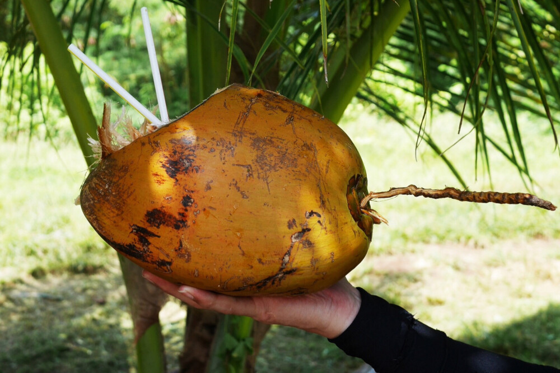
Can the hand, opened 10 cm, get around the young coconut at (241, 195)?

no

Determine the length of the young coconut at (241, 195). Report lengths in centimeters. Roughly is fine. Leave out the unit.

37

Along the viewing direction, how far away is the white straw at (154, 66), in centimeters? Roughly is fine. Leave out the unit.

71

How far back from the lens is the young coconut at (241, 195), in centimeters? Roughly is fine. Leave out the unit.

65

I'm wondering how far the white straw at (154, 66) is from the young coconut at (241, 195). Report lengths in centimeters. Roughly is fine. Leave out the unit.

15

